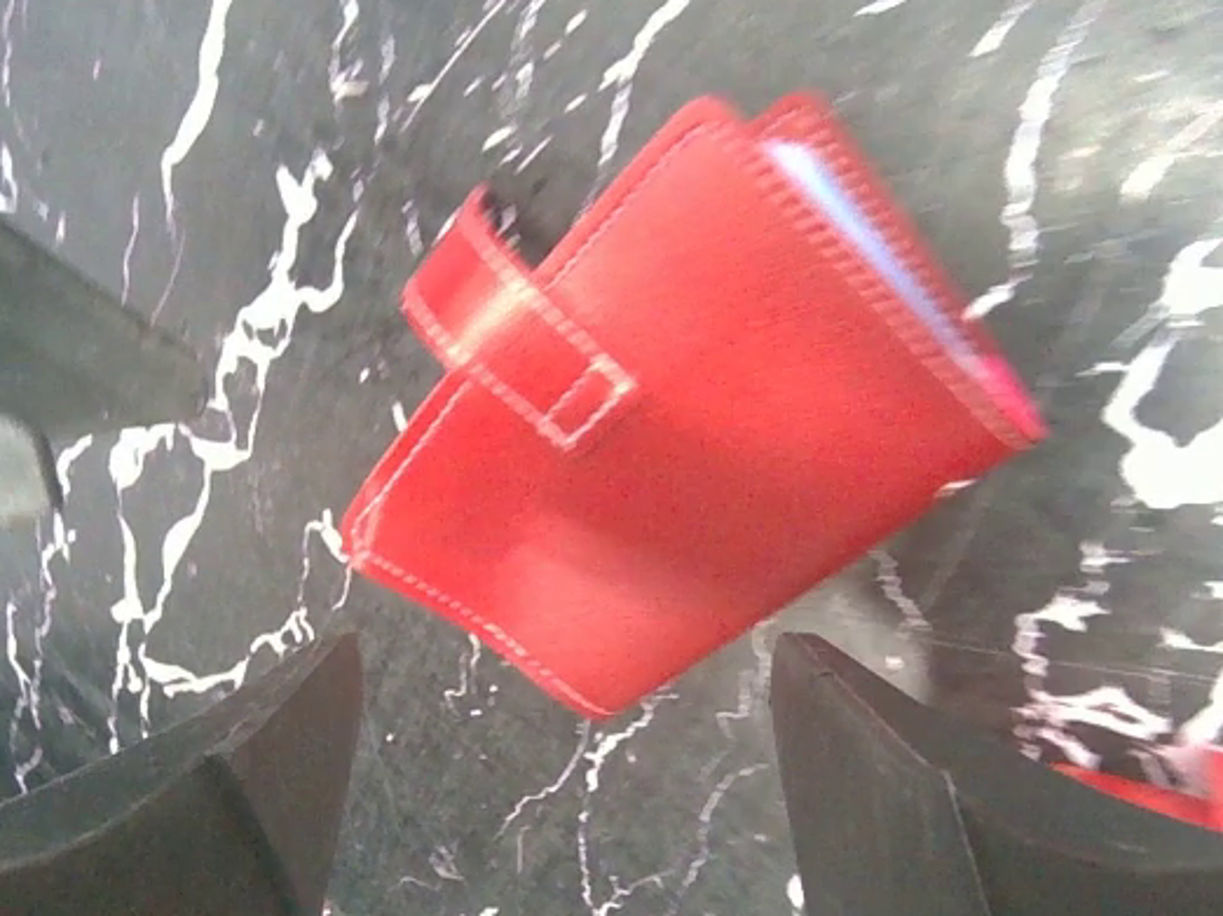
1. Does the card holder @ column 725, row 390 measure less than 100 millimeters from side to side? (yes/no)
Yes.
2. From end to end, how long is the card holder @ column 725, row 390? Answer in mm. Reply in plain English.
The physical length of the card holder @ column 725, row 390 comes to roughly 116 millimeters.
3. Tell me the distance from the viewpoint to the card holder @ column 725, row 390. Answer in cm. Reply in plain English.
The z-distance from the camera to the card holder @ column 725, row 390 is 17.2 centimeters.
